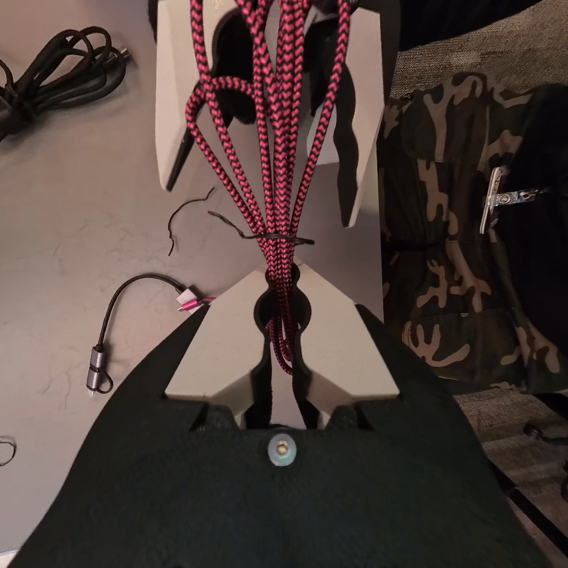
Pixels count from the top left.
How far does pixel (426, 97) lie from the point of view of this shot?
326mm
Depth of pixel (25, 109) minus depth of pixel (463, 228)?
-109mm
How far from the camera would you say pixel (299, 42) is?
78mm
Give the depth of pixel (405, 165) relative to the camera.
336mm
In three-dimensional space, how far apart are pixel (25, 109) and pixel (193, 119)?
249mm
